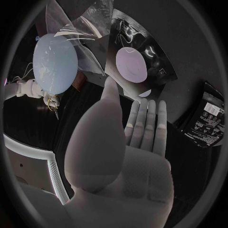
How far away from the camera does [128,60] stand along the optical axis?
12.1 centimetres

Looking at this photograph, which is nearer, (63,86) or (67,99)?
(63,86)

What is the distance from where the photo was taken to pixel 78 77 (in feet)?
1.351

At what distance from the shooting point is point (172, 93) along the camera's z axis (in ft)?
0.379

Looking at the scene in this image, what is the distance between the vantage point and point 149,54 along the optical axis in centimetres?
8.0

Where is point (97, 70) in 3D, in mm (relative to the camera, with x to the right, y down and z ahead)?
(-74, -150, 248)

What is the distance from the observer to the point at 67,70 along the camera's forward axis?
0.158m

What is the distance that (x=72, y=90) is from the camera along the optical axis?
117.6 cm

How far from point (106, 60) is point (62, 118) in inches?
57.56

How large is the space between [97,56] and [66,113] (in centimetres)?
131.5

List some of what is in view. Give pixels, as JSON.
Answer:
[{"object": "black pouch", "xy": [207, 114]}]

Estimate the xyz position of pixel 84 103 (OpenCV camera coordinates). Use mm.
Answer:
(-465, -135, 929)

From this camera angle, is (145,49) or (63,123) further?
(63,123)

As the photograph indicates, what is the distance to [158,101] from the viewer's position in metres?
0.177

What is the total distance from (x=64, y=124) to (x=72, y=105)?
0.363 metres

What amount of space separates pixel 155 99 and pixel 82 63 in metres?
0.358

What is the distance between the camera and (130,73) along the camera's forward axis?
0.493ft

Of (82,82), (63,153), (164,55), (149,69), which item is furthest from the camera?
(63,153)
